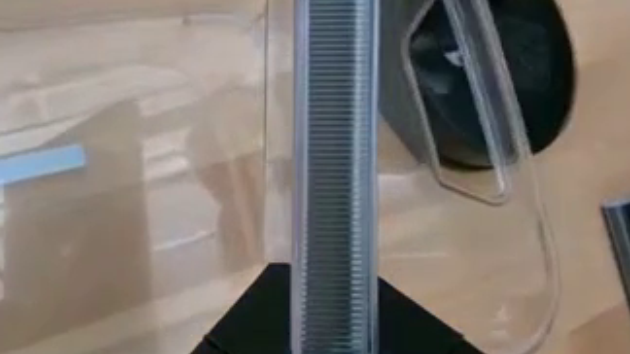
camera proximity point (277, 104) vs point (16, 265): Point (16, 265)
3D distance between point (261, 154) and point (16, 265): 12 cm
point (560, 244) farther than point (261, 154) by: 10 cm
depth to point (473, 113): 33 cm
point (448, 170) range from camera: 35 cm
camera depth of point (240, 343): 7 cm
